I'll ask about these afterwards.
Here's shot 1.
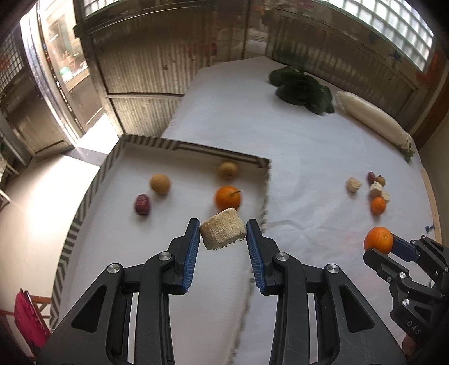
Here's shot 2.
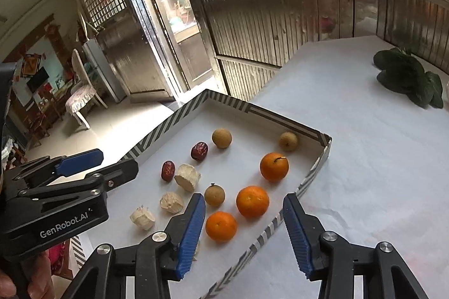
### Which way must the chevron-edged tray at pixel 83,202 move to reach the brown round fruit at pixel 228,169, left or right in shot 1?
right

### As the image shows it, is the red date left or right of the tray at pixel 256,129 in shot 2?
left

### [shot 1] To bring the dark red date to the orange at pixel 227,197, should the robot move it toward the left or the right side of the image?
right

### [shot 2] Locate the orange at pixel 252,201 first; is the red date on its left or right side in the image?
left

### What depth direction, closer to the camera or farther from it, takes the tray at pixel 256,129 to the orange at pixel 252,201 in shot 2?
closer

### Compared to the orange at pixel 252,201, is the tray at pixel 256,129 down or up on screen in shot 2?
up

